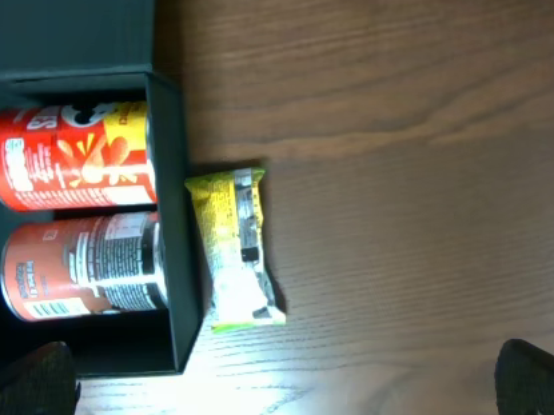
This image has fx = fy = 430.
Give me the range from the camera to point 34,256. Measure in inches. 10.5in
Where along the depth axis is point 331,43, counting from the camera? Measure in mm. 313mm
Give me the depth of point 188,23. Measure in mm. 311mm
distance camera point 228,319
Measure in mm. 325mm
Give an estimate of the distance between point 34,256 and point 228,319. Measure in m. 0.139m
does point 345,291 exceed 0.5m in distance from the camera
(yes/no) no
